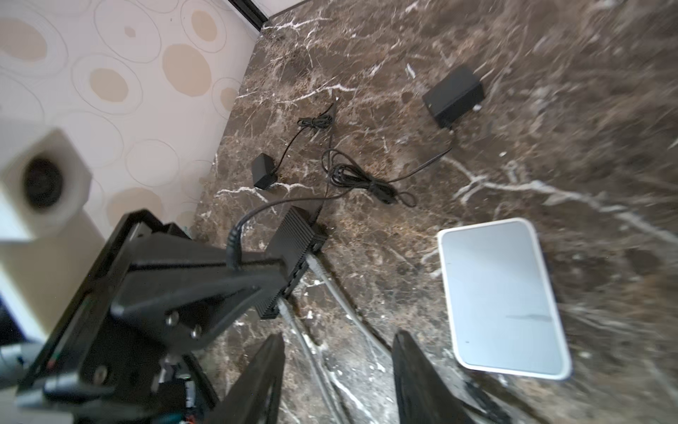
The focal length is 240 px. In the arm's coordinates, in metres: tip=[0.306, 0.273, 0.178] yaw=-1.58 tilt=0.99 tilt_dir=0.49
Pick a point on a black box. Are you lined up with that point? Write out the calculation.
Black box: at (294, 256)
Spot straight below the gripper: (443, 321)
Offset right in the picture ~ -0.169 m
Offset up in the picture ~ 0.070 m
Picture right, in the arm's axes = (cos(yaw), sin(yaw)) = (cos(-1.58), sin(-1.58)) = (-0.009, -1.000)
Picture up, in the arm's axes = (-sin(yaw), cos(yaw)) = (1.000, -0.009)
Move = offset right * picture right + offset up * picture up = -0.169 * (-0.009, -1.000) + 0.070 * (1.000, -0.009) = (0.072, 0.168) m
New position = tip + move = (0.306, 0.273) + (0.072, 0.168) = (0.378, 0.441) m
Length of the move = sqrt(0.072**2 + 0.168**2) = 0.183 m
Lined up (within 0.02 m)? 0.183 >= 0.02, so no
